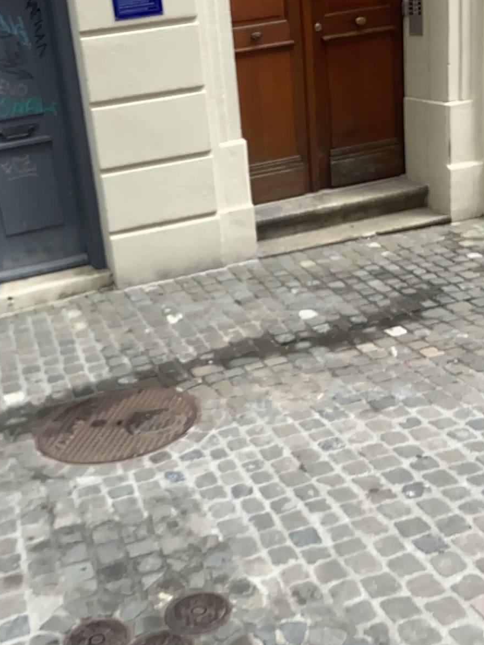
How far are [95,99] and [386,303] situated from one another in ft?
6.38

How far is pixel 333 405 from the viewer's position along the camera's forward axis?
11.9 feet

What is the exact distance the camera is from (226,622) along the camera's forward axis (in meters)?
2.42

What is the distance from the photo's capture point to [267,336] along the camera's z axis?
173 inches

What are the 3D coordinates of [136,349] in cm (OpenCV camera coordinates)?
(-54, 13, 445)

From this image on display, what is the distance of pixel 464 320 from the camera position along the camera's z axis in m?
4.34

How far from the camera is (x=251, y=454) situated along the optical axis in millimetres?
3324

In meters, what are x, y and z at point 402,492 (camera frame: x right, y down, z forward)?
(0.53, 0.56, 2.94)

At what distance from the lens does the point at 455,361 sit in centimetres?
390

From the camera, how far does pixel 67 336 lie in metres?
4.66

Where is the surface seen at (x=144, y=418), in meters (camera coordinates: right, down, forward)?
(-0.42, 0.41, 3.75)

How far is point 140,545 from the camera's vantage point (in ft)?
9.27

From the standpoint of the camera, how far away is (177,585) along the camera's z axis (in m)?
2.60
